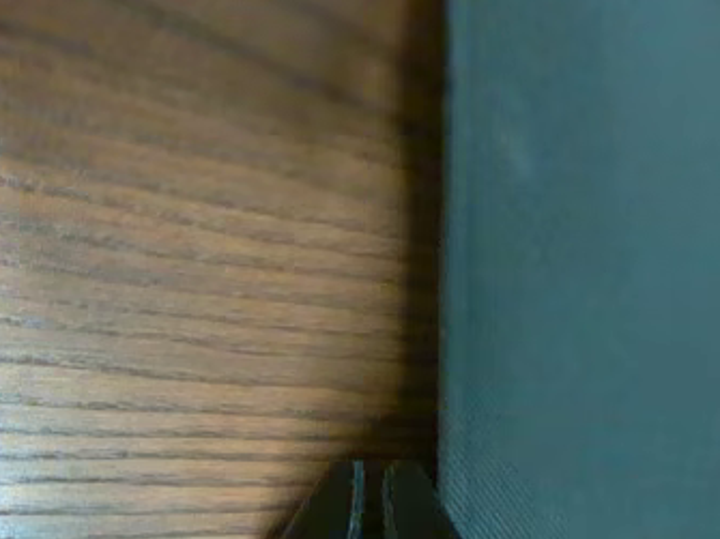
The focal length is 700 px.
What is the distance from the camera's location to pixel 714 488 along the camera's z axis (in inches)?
7.22

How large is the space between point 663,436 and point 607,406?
20 millimetres

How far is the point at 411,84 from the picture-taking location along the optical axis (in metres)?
0.14

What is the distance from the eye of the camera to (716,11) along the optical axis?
0.18 metres

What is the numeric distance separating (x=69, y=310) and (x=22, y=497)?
0.04 meters

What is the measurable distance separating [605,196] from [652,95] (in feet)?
0.10

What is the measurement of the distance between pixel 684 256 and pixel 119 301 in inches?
5.66

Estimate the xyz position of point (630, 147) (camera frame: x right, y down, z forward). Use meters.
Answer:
(0.069, -0.031, 0.174)

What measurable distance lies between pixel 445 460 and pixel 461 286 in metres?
0.04

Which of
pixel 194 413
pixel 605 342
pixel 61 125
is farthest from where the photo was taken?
pixel 605 342

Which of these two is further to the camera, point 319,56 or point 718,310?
point 718,310

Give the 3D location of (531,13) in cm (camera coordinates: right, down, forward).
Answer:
(3.8, -5.6, 15.0)

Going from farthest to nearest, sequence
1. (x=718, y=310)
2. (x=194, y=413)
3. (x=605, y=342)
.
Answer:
(x=718, y=310)
(x=605, y=342)
(x=194, y=413)

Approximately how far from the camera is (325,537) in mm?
71

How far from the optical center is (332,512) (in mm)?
76

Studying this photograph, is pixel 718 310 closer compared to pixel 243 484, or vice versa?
pixel 243 484

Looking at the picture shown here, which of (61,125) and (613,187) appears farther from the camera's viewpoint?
(613,187)

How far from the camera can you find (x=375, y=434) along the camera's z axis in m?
0.17

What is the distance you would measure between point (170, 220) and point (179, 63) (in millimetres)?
28

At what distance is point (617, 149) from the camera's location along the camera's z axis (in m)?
0.17

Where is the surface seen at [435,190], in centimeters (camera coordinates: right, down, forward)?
(1.7, -1.8, 15.4)

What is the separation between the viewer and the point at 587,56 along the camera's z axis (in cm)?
16.2

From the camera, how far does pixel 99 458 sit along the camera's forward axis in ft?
0.45
